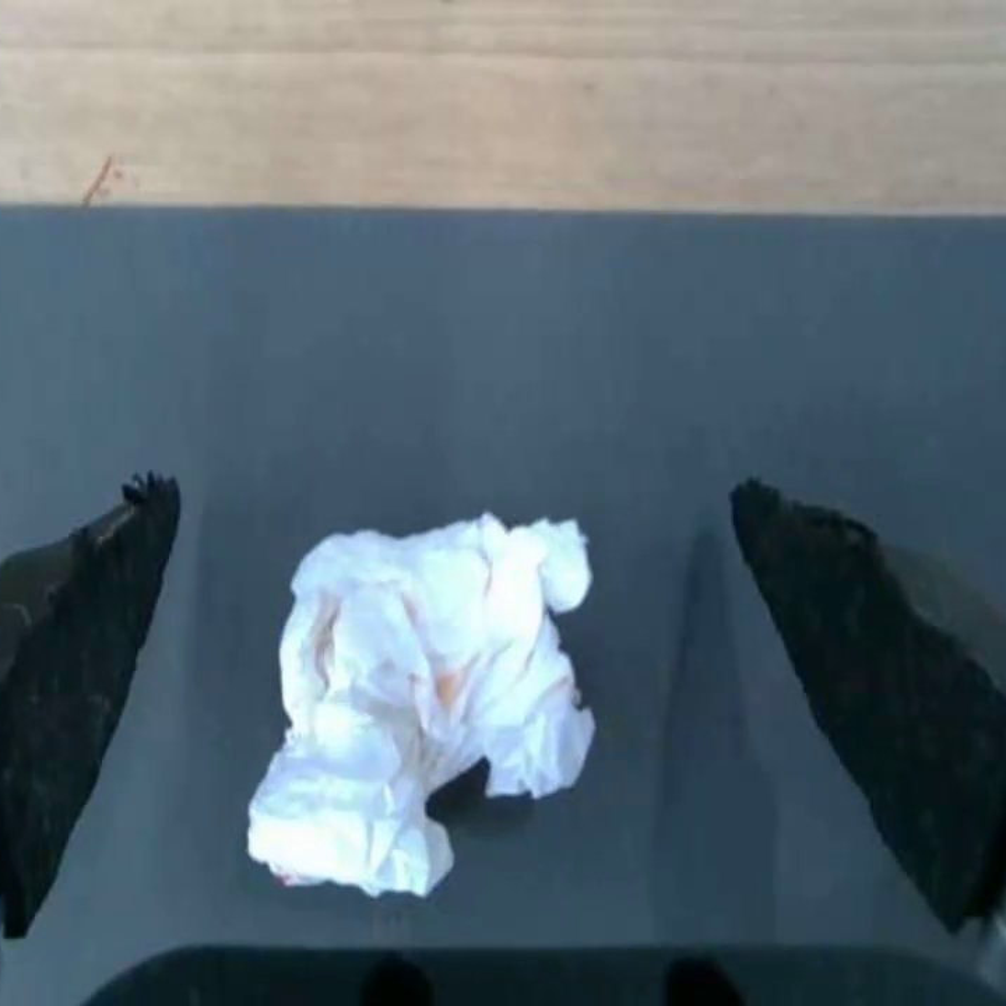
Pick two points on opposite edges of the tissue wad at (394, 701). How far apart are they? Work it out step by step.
Actual size ≈ 4.7 cm
Opposite edges: (281, 693), (593, 717)
Size in pixels = √((593 - 281)² + (717 - 693)²) = 313 px
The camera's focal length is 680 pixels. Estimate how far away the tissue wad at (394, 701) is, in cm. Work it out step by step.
Depth = focal length · actual size / size in pixels = 680 · 4.7 / 313 = 10.2 cm
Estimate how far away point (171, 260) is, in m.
0.145
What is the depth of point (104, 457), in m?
0.131
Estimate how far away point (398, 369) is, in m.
0.137
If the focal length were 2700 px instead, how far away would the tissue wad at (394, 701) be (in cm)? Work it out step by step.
Depth = focal length · actual size / size in pixels = 2700 · 4.7 / 313 = 40.5 cm
